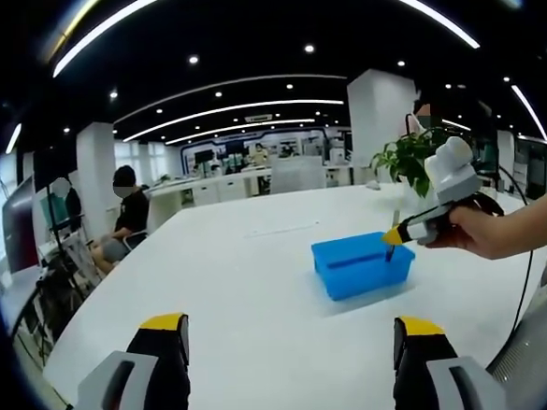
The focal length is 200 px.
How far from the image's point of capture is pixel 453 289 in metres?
0.220

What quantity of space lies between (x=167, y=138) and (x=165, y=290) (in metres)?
5.521

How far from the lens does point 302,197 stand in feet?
3.297

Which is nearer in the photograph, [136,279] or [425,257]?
[425,257]

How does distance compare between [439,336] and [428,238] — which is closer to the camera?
[439,336]

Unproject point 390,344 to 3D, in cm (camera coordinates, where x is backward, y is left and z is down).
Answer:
(-17.5, -14.9, 18.0)

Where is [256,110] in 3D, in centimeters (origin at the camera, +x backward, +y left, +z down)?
(-443.9, 44.8, -230.9)

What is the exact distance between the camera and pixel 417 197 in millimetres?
668

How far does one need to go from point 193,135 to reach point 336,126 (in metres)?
3.691

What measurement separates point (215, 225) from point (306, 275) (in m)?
0.486

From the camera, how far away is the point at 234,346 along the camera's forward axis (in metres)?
0.221

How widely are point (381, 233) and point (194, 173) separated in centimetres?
512.7

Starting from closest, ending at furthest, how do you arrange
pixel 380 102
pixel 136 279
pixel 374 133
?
pixel 136 279
pixel 380 102
pixel 374 133

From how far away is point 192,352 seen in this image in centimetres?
20.7

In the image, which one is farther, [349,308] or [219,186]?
[219,186]

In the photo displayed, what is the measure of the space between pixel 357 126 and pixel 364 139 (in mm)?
321

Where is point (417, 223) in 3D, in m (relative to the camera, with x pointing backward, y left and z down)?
(-0.216, -0.194, 0.022)

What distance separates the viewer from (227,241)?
1.925ft

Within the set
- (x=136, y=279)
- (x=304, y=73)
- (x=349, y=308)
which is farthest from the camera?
(x=304, y=73)

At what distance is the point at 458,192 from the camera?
0.522 ft

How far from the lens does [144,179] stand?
4.190 m

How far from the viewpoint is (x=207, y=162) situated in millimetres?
4829

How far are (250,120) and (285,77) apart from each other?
173.8 centimetres
